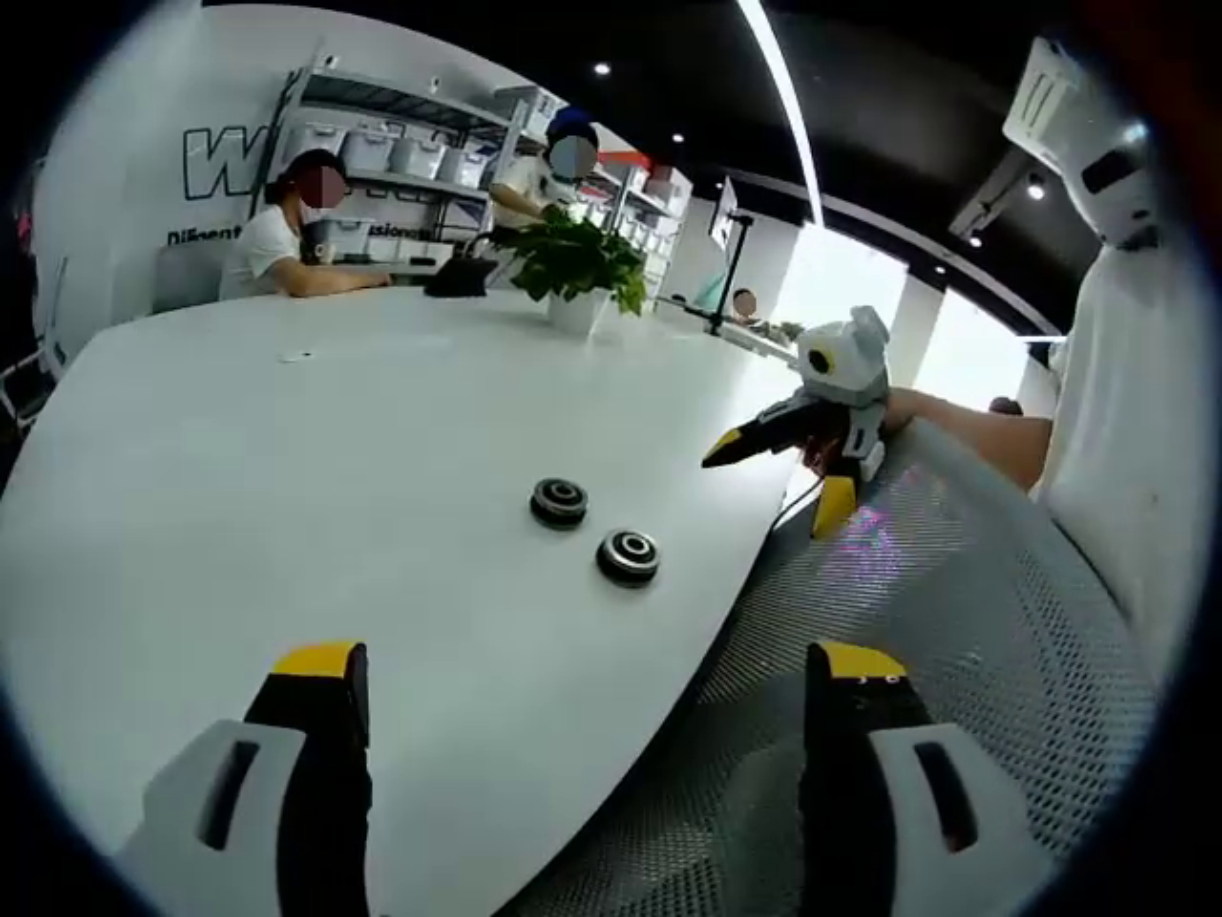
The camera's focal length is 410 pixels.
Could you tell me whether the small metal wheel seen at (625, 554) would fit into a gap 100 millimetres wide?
yes
